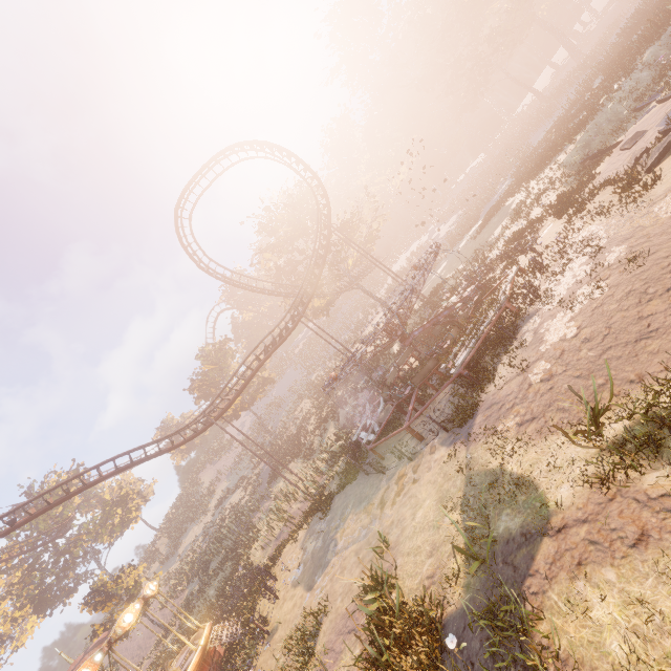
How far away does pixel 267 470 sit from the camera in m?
39.8

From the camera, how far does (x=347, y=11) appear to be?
58.4 metres

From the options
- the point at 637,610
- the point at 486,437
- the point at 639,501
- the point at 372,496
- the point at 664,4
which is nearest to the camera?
the point at 637,610

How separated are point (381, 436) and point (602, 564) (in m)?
14.2

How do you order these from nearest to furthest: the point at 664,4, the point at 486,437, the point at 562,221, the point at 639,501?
the point at 639,501, the point at 486,437, the point at 562,221, the point at 664,4

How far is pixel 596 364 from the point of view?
7.56m

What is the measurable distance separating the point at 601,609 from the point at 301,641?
32.6ft

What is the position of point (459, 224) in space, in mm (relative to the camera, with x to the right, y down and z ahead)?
(16826, -14980, 45438)

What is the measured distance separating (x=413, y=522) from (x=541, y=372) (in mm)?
5454

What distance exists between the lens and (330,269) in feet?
116

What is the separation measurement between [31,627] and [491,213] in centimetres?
7206

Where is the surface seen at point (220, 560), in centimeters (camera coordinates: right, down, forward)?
(-1030, 2018, 3011)

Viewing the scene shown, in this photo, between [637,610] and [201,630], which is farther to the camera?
[201,630]

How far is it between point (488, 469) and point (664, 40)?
27.3 metres

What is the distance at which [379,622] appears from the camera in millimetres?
7242

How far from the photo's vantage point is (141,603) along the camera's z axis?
15.5 meters

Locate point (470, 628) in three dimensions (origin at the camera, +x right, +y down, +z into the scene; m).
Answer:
(2.27, 4.93, 5.64)

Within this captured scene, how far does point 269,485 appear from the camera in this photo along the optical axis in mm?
34438

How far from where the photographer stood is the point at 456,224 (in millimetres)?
48156

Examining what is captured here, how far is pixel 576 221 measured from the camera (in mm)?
13906

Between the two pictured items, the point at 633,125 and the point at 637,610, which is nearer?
the point at 637,610

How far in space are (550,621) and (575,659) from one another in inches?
25.4

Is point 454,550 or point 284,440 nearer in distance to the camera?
point 454,550
